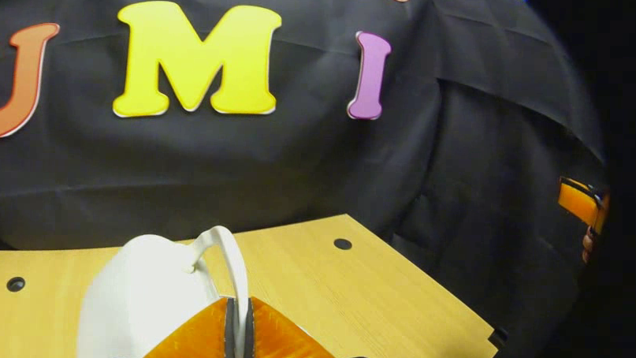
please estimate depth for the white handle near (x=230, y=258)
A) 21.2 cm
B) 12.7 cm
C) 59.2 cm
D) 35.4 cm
B) 12.7 cm
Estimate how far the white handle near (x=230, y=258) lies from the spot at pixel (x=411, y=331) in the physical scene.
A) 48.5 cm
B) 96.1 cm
A) 48.5 cm
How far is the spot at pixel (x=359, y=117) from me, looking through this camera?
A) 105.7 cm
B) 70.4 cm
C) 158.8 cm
B) 70.4 cm
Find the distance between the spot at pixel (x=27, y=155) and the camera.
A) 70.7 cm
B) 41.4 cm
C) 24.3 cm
C) 24.3 cm
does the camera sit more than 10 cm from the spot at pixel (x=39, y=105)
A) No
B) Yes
B) Yes
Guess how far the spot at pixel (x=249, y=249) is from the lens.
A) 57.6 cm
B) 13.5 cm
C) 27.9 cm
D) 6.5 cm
A) 57.6 cm
